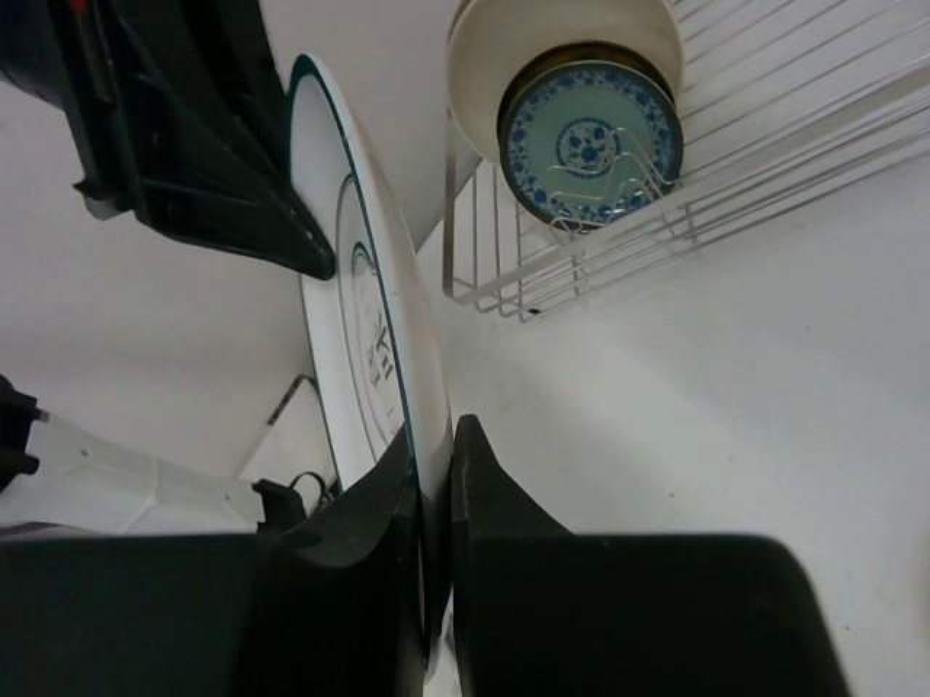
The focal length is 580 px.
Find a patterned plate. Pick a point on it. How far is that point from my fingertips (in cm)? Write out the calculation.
Where the fingertips would meet: pixel (447, 427), depth ~ 14.9 cm
Patterned plate: pixel (592, 141), depth ~ 47.6 cm
Forward = object depth - fingertip depth = 47.6 - 14.9 = 32.7 cm
Right of the fingertips ~ 10.9 cm
Down from the fingertips ~ -19.5 cm
Distance = sqrt(forward**2 + right**2 + down**2) = sqrt(32.7**2 + 10.9**2 + (-19.5)**2) = 39.6 cm
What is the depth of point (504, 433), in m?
0.537
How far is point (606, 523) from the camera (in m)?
0.435
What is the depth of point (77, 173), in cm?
58.0
